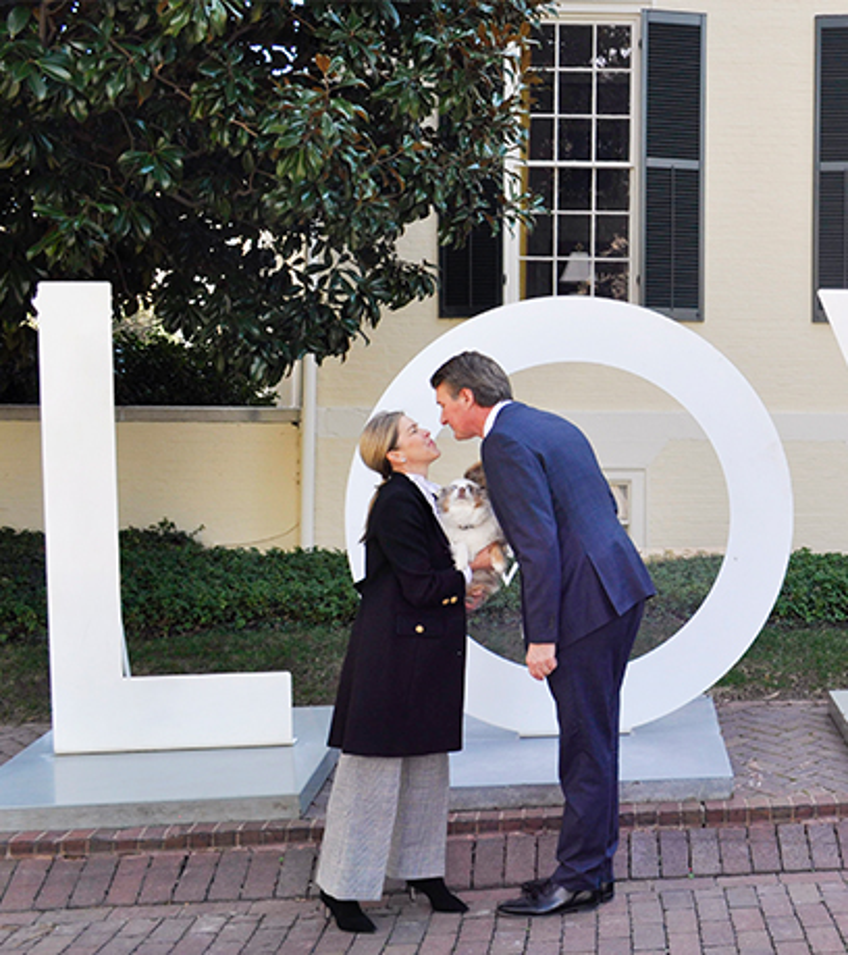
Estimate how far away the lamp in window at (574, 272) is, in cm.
989.1
